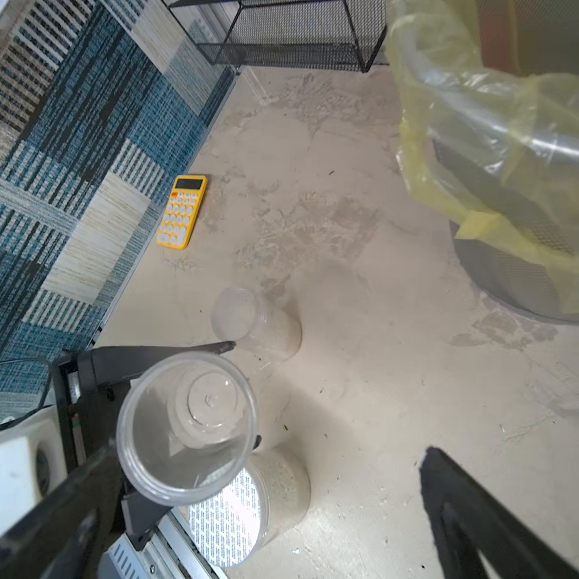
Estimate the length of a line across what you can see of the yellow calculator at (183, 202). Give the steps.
Real size ~ 14.0 cm
Edges: (169, 247), (192, 175)
Size in the image = sqrt((192 - 169)**2 + (247 - 175)**2) = 76 px
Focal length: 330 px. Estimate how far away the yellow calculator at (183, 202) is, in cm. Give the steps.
Depth = focal length * real size / size in the image = 330 * 14.0 / 76 = 60.8 cm
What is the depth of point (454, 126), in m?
0.14
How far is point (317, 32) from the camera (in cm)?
55.3
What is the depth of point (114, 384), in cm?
19.5
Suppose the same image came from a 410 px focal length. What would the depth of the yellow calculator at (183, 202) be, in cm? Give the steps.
Depth = focal length * real size / size in the image = 410 * 14.0 / 76 = 75.5 cm
